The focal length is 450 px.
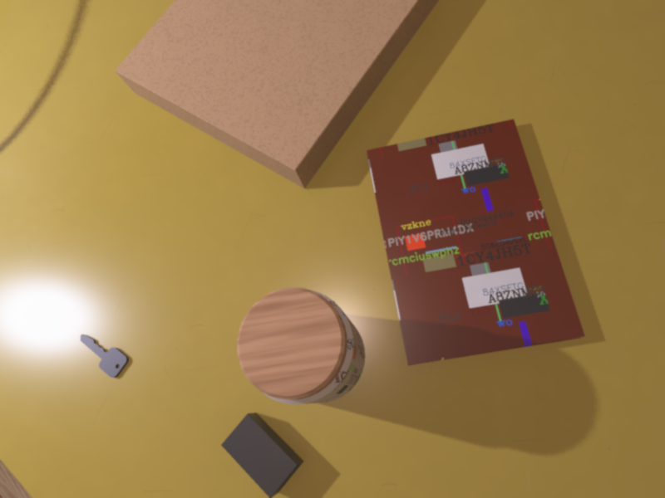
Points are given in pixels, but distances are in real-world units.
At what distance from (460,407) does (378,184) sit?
19.9cm

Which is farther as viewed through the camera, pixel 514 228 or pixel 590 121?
pixel 590 121

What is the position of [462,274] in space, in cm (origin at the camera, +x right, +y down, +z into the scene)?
(10.7, 2.1, 37.3)

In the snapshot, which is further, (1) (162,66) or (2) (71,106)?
(2) (71,106)

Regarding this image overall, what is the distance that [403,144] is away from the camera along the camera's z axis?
1.373 ft

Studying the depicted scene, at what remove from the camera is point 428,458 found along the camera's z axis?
34.5 cm

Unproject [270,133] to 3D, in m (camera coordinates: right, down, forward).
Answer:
(-0.056, -0.106, 0.413)

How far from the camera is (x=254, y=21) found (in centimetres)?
45.8

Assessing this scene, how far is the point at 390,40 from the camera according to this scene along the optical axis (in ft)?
1.40

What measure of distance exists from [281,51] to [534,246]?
0.970 feet

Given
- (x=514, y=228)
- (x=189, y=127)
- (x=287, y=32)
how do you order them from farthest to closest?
(x=189, y=127) → (x=287, y=32) → (x=514, y=228)

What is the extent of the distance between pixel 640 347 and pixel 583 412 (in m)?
0.07

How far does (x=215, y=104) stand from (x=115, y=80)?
16.6 centimetres

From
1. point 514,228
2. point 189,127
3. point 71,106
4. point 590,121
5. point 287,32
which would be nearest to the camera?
point 514,228

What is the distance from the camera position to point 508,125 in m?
0.41

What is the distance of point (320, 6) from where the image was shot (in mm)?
450

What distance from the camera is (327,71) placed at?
1.391 feet

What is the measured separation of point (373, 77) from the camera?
0.44 metres

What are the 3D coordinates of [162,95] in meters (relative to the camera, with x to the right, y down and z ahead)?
(-0.168, -0.152, 0.447)

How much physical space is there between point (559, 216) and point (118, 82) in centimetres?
48.1

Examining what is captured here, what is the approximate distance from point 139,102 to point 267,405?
35.4cm

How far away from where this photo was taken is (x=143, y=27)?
0.53 metres
